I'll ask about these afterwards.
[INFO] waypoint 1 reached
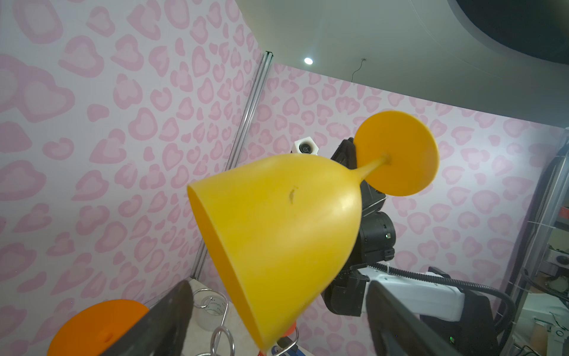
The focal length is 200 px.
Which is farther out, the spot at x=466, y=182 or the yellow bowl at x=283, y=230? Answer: The spot at x=466, y=182.
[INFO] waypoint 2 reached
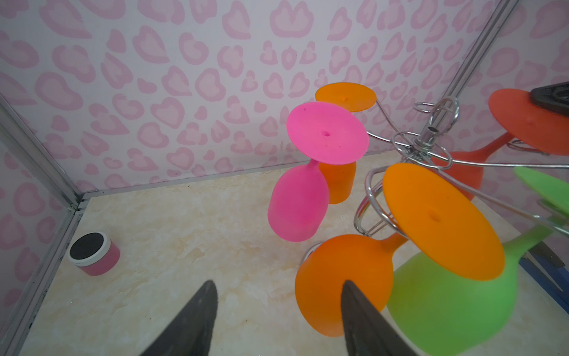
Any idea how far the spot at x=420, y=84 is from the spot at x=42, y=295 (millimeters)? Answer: 1082 mm.
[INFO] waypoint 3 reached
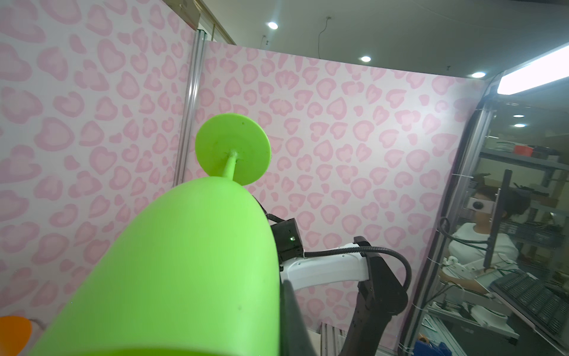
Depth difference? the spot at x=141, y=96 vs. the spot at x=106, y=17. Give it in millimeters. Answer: 133 mm.
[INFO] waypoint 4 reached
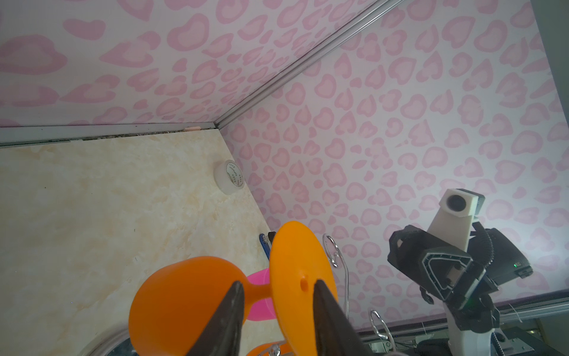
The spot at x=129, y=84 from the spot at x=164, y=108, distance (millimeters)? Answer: 139 mm.
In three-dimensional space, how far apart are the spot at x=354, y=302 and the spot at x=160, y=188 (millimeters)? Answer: 863 mm.
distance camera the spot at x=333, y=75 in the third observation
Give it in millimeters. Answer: 734 mm.
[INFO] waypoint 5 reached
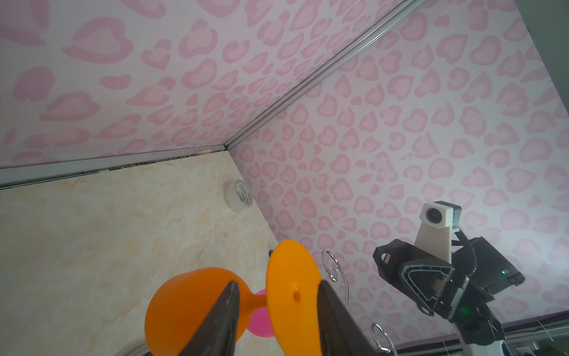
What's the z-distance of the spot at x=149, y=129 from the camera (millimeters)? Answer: 423 mm.
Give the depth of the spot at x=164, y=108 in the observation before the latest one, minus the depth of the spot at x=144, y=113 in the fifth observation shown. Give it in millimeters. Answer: 113 mm.
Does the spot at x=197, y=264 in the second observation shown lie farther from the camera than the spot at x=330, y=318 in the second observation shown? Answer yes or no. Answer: Yes.
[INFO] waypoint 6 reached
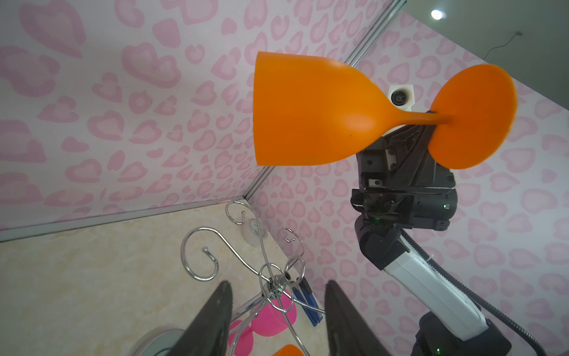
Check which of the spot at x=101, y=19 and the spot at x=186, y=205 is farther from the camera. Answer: The spot at x=186, y=205.
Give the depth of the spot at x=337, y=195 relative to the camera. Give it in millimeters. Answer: 832 mm.
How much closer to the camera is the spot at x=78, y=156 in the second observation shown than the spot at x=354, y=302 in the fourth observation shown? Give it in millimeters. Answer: 356 mm.
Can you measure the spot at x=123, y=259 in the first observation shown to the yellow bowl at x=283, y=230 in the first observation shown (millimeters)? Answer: 631 mm.
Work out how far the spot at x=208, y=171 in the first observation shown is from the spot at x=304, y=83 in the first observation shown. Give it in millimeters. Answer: 509 mm.
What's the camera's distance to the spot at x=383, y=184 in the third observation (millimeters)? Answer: 724 mm.
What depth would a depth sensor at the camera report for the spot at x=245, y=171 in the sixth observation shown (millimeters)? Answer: 852 mm.
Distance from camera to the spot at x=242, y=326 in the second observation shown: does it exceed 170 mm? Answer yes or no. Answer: Yes.
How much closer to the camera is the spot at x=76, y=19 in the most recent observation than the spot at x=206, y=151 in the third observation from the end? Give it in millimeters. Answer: 371 mm.
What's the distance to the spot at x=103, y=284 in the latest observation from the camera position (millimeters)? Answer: 401 mm.
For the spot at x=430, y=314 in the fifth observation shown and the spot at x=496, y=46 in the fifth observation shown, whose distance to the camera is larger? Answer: The spot at x=496, y=46 in the fifth observation shown.
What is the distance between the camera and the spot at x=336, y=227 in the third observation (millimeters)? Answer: 774 mm.
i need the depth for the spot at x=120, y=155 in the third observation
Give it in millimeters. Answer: 621 mm.
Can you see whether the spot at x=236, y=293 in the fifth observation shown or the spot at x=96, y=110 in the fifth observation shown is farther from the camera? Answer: The spot at x=96, y=110 in the fifth observation shown.
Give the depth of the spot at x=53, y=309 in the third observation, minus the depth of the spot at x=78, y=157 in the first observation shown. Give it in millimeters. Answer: 155 mm.
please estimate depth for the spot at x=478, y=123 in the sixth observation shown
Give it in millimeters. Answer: 144 mm.
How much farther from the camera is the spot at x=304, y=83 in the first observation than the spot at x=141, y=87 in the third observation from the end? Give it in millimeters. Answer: 456 mm.
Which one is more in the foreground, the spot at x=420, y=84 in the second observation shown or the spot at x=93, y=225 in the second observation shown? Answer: The spot at x=93, y=225 in the second observation shown.
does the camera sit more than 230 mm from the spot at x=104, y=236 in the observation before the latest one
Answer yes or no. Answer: Yes.
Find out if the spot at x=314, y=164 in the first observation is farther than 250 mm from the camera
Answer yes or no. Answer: No.
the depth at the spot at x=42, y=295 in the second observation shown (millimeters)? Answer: 383 mm.
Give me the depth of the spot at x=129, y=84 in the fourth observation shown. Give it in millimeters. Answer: 347 mm.
